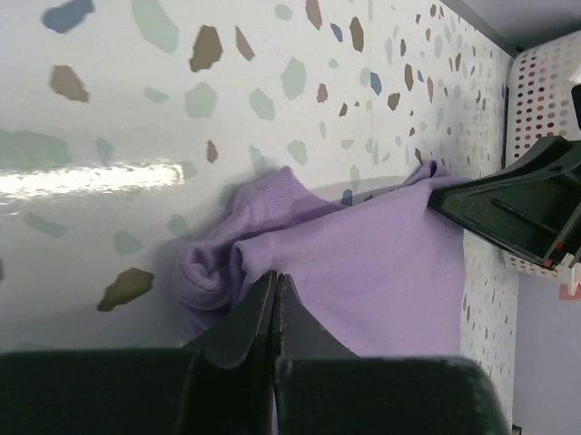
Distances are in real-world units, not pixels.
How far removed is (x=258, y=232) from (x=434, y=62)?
237 mm

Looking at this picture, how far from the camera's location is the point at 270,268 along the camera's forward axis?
0.480 feet

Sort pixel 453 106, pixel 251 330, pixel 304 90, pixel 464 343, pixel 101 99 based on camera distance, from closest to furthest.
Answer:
pixel 251 330, pixel 101 99, pixel 304 90, pixel 453 106, pixel 464 343

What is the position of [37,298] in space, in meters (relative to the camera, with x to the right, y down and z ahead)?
(-0.074, 0.022, 0.100)

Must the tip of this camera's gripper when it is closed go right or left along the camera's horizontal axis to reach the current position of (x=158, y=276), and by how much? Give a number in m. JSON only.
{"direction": "left", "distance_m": 0.041}

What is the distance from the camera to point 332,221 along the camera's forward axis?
0.178m

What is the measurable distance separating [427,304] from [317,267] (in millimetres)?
146

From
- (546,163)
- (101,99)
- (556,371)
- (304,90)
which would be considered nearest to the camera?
(101,99)

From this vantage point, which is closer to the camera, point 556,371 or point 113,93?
point 113,93

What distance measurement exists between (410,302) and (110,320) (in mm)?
208

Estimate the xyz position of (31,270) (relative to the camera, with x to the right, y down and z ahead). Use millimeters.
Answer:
(-75, 14, 98)

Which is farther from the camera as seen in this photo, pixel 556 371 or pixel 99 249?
pixel 556 371

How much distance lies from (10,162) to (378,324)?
205 millimetres

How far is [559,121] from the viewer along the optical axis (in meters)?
0.419

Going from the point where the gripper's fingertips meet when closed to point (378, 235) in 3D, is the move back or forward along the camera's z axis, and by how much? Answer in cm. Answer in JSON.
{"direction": "forward", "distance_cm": 6.9}

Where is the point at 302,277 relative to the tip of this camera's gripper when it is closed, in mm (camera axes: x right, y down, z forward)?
(11, 3, 22)

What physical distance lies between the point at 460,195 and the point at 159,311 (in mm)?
216

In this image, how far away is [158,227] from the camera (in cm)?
12.5

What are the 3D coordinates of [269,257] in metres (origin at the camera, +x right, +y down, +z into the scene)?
(-0.011, 0.015, 0.144)

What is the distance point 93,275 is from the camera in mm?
111

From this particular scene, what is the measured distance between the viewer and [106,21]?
0.355 ft

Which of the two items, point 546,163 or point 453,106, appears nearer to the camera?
point 546,163

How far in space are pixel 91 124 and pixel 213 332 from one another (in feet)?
0.243

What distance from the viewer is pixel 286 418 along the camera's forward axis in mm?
30

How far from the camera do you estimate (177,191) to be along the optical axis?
0.130 meters

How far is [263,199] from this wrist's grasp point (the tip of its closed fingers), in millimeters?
34

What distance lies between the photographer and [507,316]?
0.582 metres
